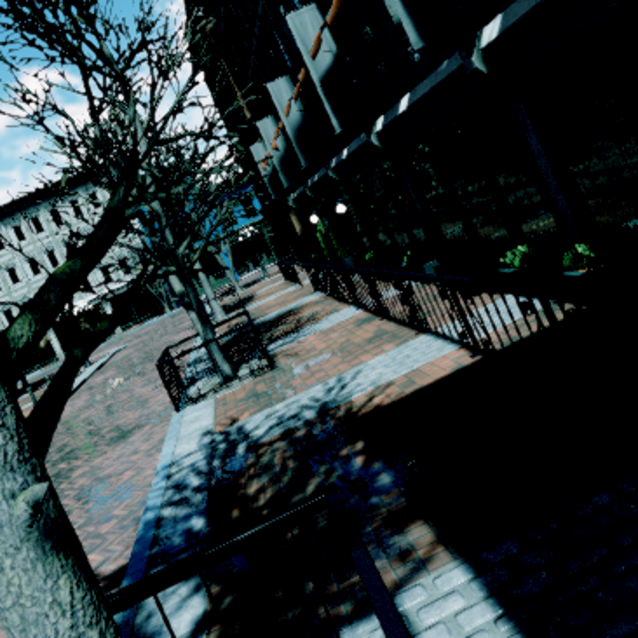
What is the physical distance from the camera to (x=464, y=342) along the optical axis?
763 cm

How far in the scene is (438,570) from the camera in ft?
13.0

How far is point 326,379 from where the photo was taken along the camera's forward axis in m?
9.01

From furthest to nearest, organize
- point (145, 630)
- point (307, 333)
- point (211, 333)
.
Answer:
1. point (307, 333)
2. point (211, 333)
3. point (145, 630)

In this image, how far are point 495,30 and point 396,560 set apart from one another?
610cm

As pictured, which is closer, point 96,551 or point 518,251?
point 96,551

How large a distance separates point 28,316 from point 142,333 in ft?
117

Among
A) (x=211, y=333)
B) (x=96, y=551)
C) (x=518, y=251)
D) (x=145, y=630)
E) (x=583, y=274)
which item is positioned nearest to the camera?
(x=145, y=630)

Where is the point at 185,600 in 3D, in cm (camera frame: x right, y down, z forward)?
(-111, 222, 479)

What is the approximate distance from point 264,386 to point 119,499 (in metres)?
3.10

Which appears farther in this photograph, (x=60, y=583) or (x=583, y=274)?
(x=583, y=274)

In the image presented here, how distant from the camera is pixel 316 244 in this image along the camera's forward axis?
27.2m

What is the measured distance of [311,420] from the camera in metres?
7.57

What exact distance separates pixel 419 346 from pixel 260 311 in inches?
490

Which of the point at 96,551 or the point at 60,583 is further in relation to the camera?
the point at 96,551

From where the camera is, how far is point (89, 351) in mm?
2584

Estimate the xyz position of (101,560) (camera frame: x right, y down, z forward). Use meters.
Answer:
(-2.46, 2.64, 6.47)

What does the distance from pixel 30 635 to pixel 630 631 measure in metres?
2.70

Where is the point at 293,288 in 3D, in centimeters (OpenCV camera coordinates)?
(-112, -138, 2272)

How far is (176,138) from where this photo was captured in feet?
8.84

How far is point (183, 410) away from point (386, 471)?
625cm

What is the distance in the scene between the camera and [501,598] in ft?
11.6

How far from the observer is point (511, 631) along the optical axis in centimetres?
331
